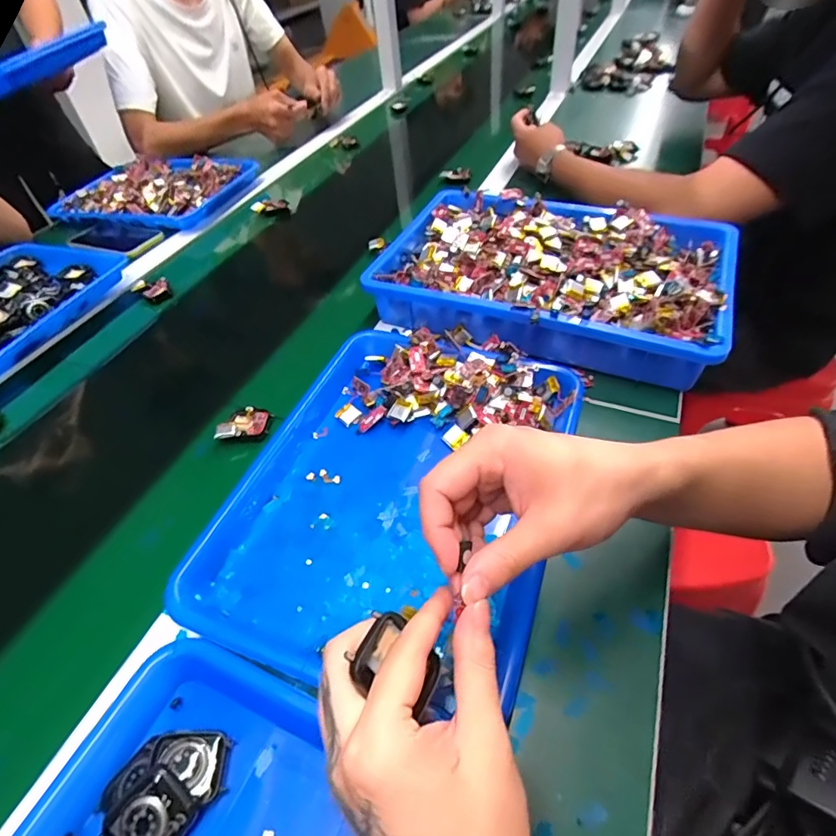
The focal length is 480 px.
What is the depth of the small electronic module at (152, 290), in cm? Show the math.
Edges: (132, 292), (171, 286)
True size ≈ 5.6 cm
Size in pixels = √((171 − 132)² + (292 − 286)²) = 39 px
Distance = focal length × true size ÷ size in pixels = 480 × 5.6 ÷ 39 = 68.9 cm
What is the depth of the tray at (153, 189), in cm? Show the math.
Edges: (53, 204), (239, 192)
True size ≈ 33.1 cm
Size in pixels = √((239 − 53)² + (204 − 192)²) = 186 px
Distance = focal length × true size ÷ size in pixels = 480 × 33.1 ÷ 186 = 85.4 cm
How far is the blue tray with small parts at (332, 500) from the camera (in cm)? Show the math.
Edges: (405, 337), (193, 630)
True size ≈ 31.6 cm
Size in pixels = √((405 − 193)² + (630 − 337)²) = 362 px
Distance = focal length × true size ÷ size in pixels = 480 × 31.6 ÷ 362 = 41.9 cm
